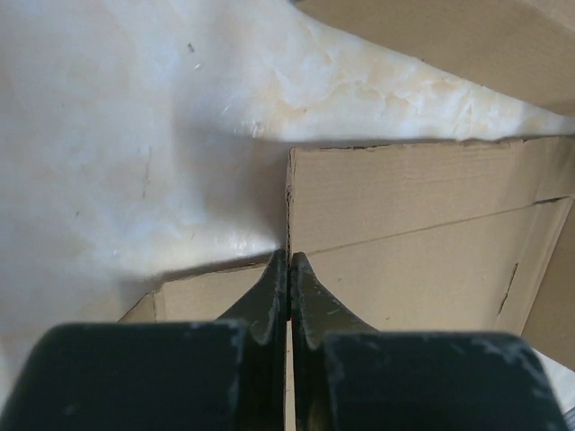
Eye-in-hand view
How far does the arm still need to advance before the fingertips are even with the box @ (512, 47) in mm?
83 millimetres
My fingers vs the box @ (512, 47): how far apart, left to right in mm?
100 millimetres to the right
